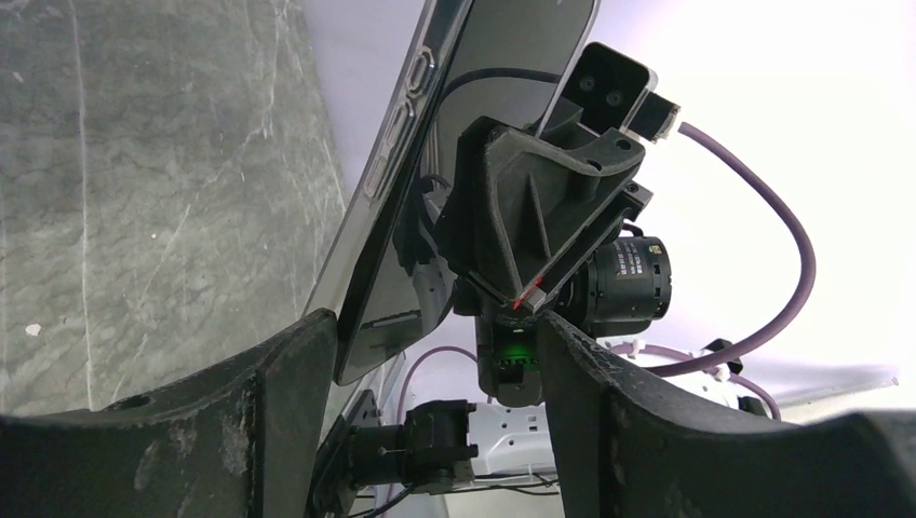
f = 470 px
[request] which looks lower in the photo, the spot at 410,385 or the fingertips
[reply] the spot at 410,385
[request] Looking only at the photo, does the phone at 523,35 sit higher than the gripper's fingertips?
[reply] yes
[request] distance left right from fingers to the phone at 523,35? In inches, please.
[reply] right: 0.9 in
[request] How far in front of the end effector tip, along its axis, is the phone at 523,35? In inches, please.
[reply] 1.9 in
